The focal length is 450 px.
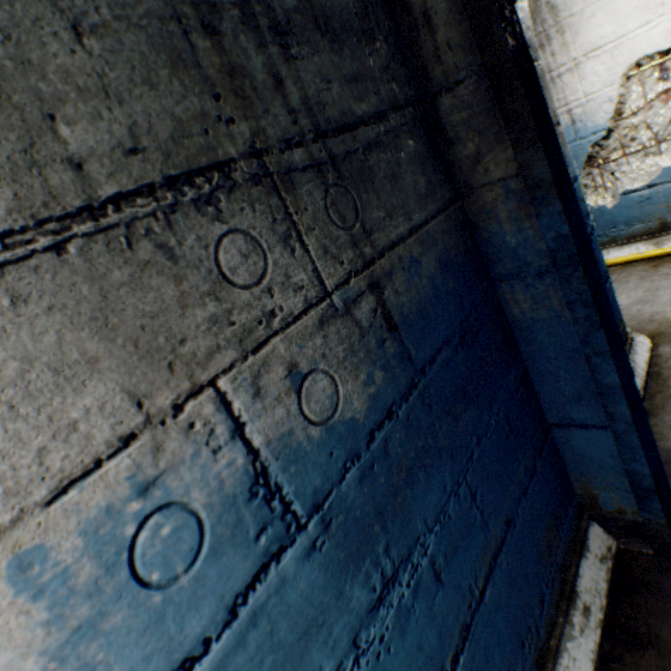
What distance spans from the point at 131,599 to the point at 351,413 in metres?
0.51

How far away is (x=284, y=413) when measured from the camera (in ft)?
2.96

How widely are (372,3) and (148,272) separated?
1082mm

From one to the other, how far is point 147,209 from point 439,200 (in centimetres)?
93

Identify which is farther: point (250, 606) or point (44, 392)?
point (250, 606)

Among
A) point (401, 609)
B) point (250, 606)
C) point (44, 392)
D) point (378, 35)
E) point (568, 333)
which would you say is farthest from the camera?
point (568, 333)

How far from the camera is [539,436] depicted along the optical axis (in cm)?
169

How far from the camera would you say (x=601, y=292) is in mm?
1455

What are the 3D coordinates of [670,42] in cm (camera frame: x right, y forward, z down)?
(267, 324, -234)

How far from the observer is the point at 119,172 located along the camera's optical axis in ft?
2.40

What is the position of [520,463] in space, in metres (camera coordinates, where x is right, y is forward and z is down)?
(0.65, 1.56, 0.44)

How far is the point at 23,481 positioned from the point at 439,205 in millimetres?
1217

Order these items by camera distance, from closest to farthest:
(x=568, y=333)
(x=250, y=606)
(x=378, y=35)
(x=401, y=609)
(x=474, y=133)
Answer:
1. (x=250, y=606)
2. (x=401, y=609)
3. (x=378, y=35)
4. (x=474, y=133)
5. (x=568, y=333)

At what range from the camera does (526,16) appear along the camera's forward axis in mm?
2217

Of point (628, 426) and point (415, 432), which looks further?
point (628, 426)

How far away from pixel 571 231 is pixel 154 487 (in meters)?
1.29

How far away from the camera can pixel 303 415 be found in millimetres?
934

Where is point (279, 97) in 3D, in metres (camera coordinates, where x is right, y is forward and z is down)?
(-0.12, 0.98, -0.53)

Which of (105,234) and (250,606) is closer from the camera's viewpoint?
(105,234)

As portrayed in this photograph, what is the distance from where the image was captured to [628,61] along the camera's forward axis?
3456mm

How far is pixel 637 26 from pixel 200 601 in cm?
470

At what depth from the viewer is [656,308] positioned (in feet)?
10.7

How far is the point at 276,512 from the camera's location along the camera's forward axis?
0.87m
